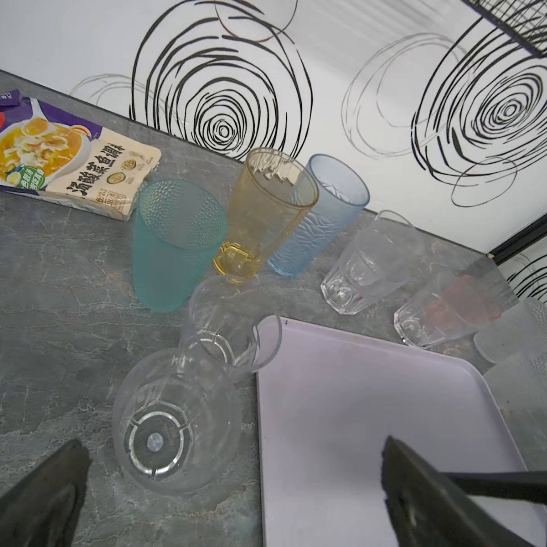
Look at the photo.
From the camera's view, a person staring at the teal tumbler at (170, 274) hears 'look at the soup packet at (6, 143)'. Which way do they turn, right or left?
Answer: left
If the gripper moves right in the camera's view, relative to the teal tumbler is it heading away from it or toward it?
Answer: away from it
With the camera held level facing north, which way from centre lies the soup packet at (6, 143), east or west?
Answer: west
